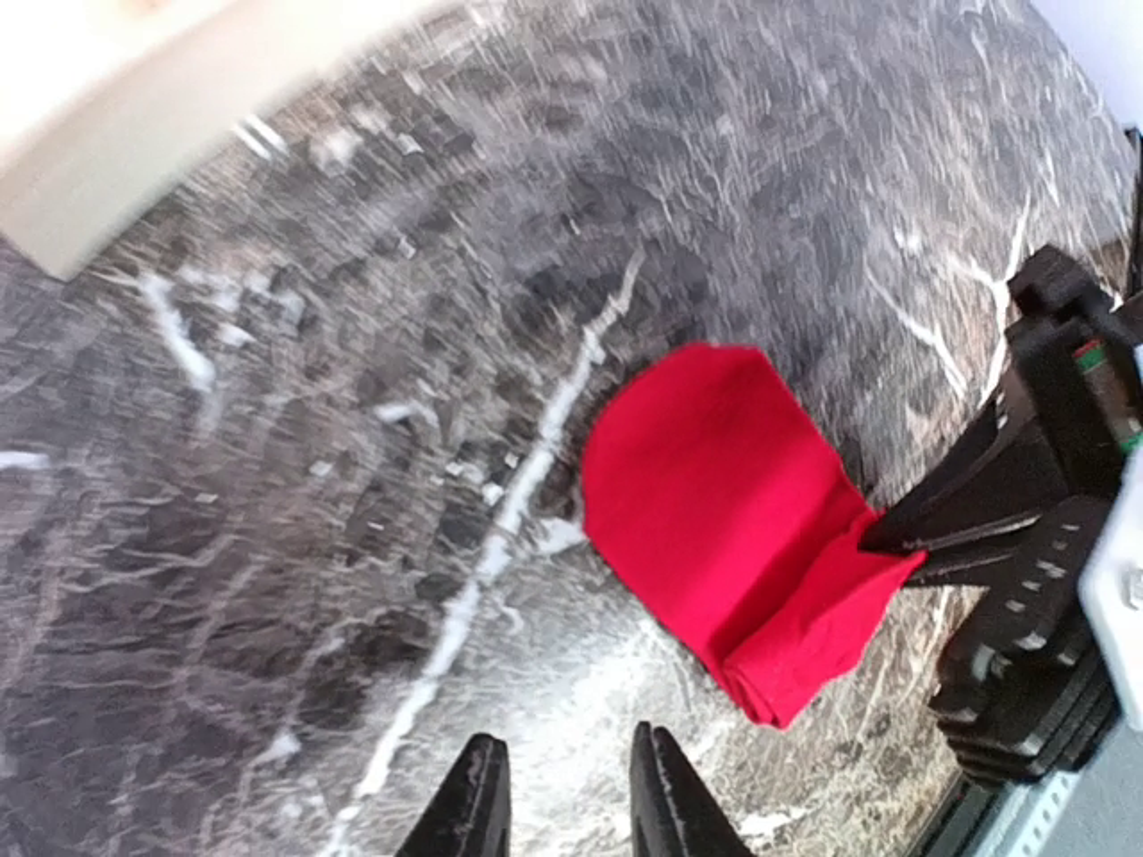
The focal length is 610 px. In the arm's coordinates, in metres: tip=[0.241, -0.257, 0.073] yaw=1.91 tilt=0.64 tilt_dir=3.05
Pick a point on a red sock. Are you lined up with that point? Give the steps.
Red sock: pixel (727, 516)
Where the gripper would land, going straight down: (492, 666)
Gap right in the picture ≈ 0.068 m
Gap up in the picture ≈ 0.040 m
Picture right, in the arm's axes = (cos(yaw), sin(yaw)) = (cos(1.91), sin(1.91)) = (-0.333, 0.943)
Picture up, in the arm's axes = (-sin(yaw), cos(yaw)) = (-0.943, -0.333)
Move = gap right · picture right + gap up · picture up = 0.068 · (-0.333, 0.943) + 0.040 · (-0.943, -0.333) = (-0.060, 0.051) m
Target = tip + move = (0.241, -0.257) + (-0.060, 0.051) = (0.181, -0.206) m
Length of the move = √((-0.060)² + 0.051²) = 0.079 m
Lined up (within 0.02 m)? 0.079 ≥ 0.02, so no
